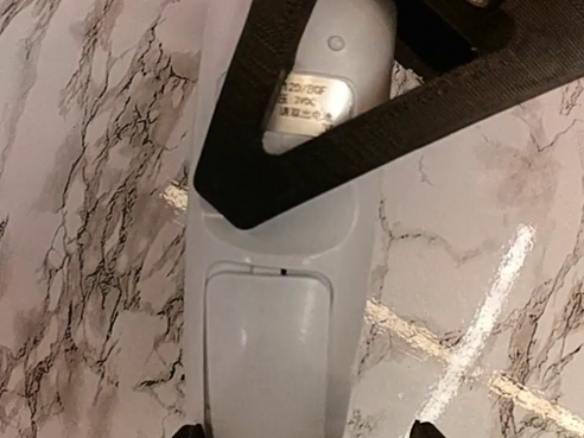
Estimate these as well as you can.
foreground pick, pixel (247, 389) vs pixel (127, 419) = Pixel (247, 389)
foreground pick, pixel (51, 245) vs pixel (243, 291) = Pixel (243, 291)
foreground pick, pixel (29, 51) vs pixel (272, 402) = Pixel (272, 402)
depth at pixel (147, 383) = 0.187 metres
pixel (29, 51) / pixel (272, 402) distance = 0.282 metres
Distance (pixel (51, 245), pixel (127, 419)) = 0.107 metres
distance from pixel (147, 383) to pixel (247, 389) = 0.129 metres
